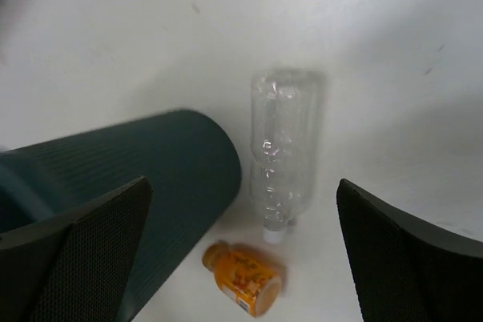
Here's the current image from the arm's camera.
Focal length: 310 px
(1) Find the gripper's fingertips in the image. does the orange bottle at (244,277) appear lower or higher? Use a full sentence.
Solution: The orange bottle at (244,277) is lower in the image.
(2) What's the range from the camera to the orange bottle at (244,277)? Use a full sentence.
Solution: Looking through the camera, the orange bottle at (244,277) is about 42.2 cm away.
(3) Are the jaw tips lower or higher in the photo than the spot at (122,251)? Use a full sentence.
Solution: In the photo, the jaw tips appear higher than the spot at (122,251).
